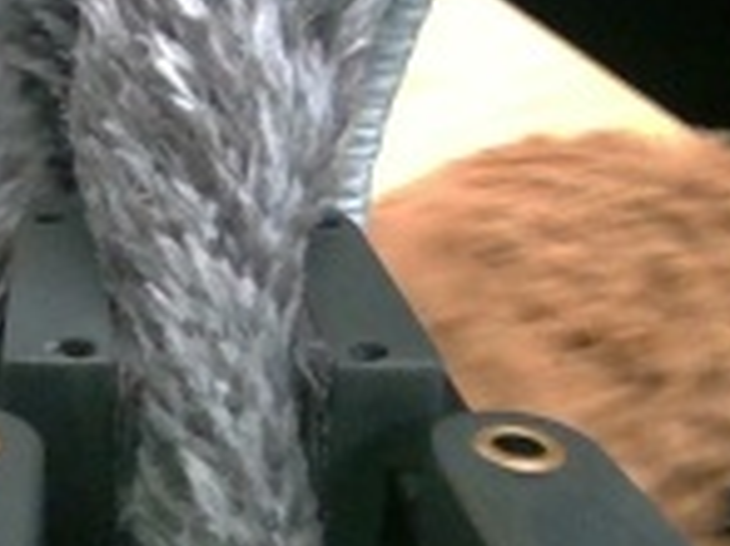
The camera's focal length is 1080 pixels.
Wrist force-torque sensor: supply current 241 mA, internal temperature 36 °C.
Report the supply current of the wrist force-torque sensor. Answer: The supply current is 241 mA.
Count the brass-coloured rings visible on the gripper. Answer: There is one brass-coloured ring visible.
Find the depth of the spot at (623, 305). I need it in inches. Digits only. Answer: 7.9
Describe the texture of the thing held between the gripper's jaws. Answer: It looks furry, with streaky, shaggy tufts.
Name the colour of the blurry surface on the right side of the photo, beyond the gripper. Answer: The blurry surface on the right is orange-brown.
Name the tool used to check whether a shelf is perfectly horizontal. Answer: A spirit level
